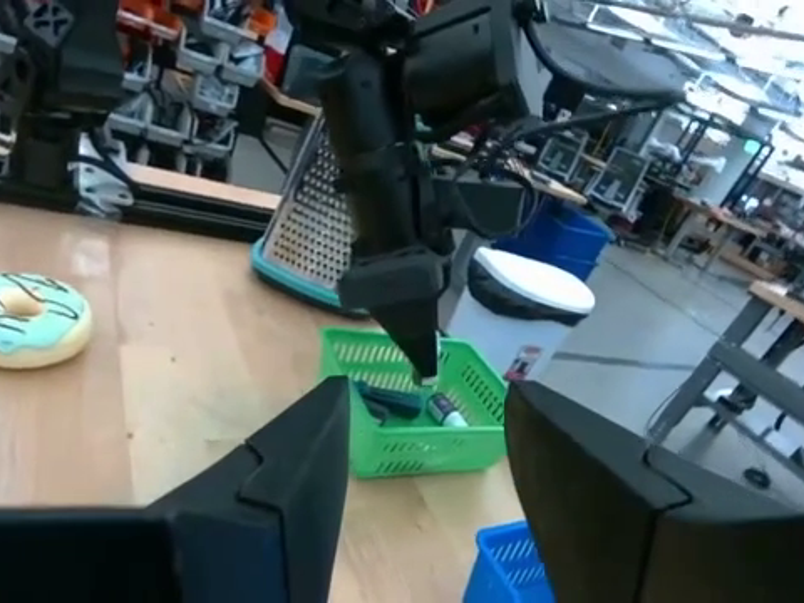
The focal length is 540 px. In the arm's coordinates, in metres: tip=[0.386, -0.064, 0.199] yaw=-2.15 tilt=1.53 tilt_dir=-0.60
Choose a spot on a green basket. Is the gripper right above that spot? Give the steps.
Green basket: at (412, 446)
Where the gripper would land: below the picture
Gap right in the picture ≈ 0.073 m
Gap up in the picture ≈ 0.203 m
Picture right, in the arm's axes = (cos(yaw), sin(yaw)) = (cos(-2.15), sin(-2.15)) = (-0.547, -0.837)
Picture up, in the arm's axes = (-sin(yaw), cos(yaw)) = (0.837, -0.547)
Move = gap right × picture right + gap up × picture up = 0.073 × (-0.547, -0.837) + 0.203 × (0.837, -0.547) = (0.130, -0.172) m
Goal = tip + move = (0.386, -0.064) + (0.130, -0.172) = (0.516, -0.236) m
Length of the move = √(0.130² + (-0.172)²) = 0.216 m
Lined up (within 0.02 m)? 0.216 ≥ 0.02, so no
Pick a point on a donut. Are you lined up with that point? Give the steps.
Donut: at (19, 315)
Where the gripper would land: below the picture
Gap right in the picture ≈ -0.193 m
Gap up in the picture ≈ 0.216 m
Picture right, in the arm's axes = (cos(yaw), sin(yaw)) = (cos(-2.15), sin(-2.15)) = (-0.547, -0.837)
Picture up, in the arm's axes = (-sin(yaw), cos(yaw)) = (0.837, -0.547)
Move = gap right × picture right + gap up × picture up = -0.193 × (-0.547, -0.837) + 0.216 × (0.837, -0.547) = (0.286, 0.043) m
Goal = tip + move = (0.386, -0.064) + (0.286, 0.043) = (0.672, -0.021) m
Length of the move = √(0.286² + 0.043²) = 0.289 m
Lined up (within 0.02 m)? 0.289 ≥ 0.02, so no
